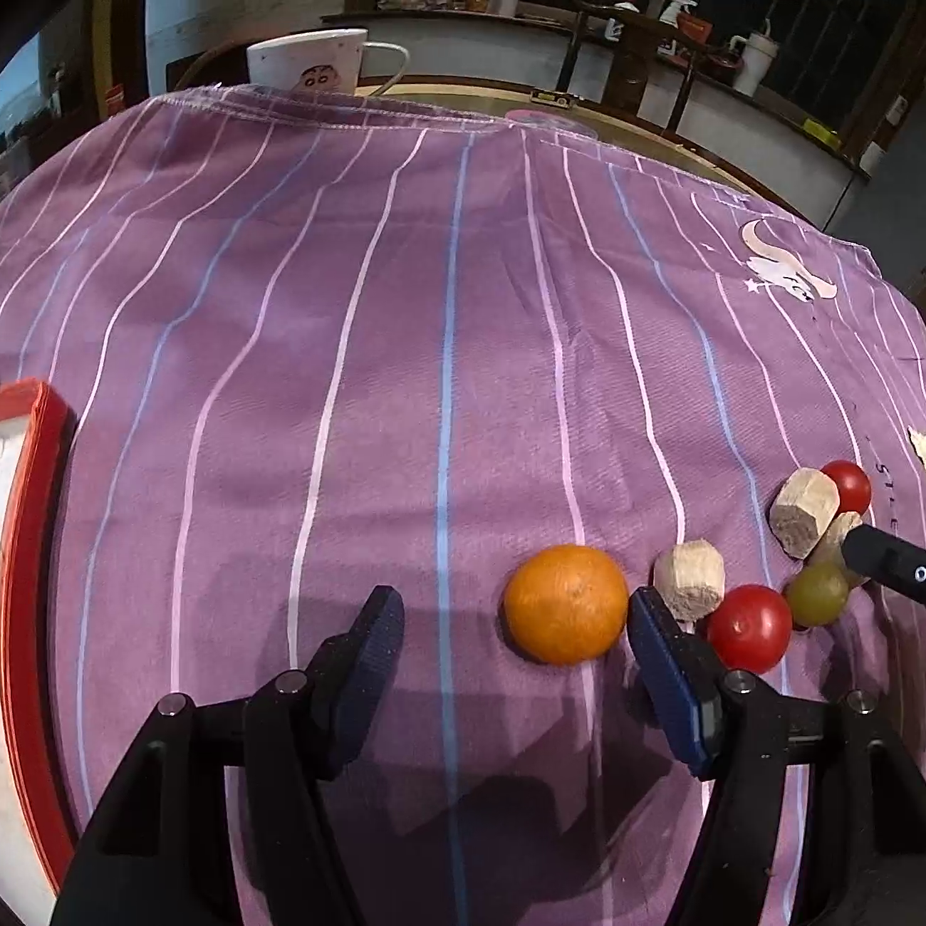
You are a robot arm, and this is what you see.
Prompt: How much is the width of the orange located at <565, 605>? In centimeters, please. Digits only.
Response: 3.4

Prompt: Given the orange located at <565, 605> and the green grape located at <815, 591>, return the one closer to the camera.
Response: orange

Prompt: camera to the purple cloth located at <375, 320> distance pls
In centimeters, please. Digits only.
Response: 16.6

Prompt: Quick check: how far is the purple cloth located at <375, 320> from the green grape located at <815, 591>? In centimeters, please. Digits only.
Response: 20.7

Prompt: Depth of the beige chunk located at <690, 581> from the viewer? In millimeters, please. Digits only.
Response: 125

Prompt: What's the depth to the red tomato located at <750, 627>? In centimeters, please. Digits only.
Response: 11.6

